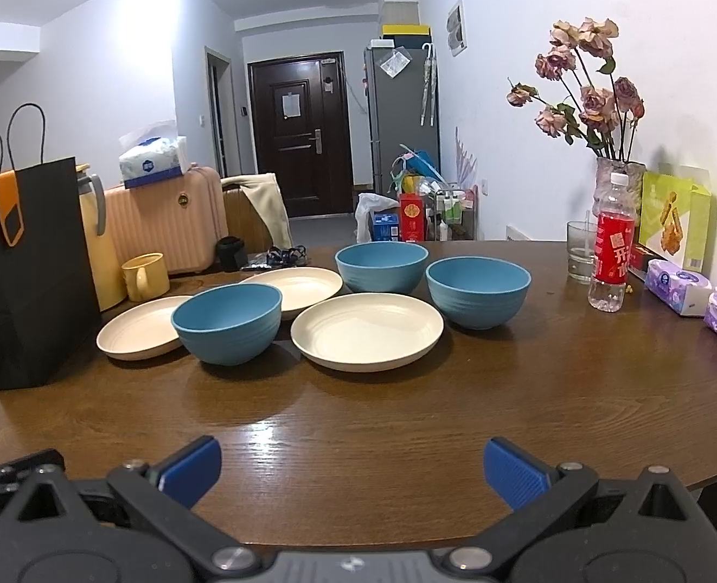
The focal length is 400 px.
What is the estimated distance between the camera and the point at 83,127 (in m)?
2.577

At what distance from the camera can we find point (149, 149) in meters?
0.742

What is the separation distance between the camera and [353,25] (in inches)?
171.83

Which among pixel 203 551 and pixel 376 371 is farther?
pixel 376 371

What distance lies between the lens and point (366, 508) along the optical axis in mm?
284

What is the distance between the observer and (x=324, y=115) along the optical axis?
4835 millimetres

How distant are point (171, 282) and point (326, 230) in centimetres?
377.9

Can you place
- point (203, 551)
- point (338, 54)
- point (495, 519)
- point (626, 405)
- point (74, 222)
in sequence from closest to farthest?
1. point (203, 551)
2. point (495, 519)
3. point (626, 405)
4. point (74, 222)
5. point (338, 54)

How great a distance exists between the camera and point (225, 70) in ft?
12.908

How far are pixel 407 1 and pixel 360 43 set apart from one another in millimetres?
1323

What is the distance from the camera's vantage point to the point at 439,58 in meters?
2.791

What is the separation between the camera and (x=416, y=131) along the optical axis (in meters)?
3.244

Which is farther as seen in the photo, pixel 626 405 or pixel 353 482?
pixel 626 405

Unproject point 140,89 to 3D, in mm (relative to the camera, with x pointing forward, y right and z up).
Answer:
(2544, -1682, 1652)

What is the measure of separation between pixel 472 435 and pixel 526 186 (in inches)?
57.85

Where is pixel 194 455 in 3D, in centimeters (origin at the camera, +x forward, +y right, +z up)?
(10.1, -4.7, -4.6)

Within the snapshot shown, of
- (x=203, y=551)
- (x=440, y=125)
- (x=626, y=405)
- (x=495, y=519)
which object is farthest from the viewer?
(x=440, y=125)

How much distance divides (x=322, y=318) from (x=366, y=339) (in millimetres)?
83

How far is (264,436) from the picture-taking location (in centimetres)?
37.2

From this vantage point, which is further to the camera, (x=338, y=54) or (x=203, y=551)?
(x=338, y=54)

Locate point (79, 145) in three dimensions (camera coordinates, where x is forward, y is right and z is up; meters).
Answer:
(2.628, -2.301, 1.317)

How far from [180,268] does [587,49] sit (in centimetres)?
96.4

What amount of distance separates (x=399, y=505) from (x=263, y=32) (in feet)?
18.264
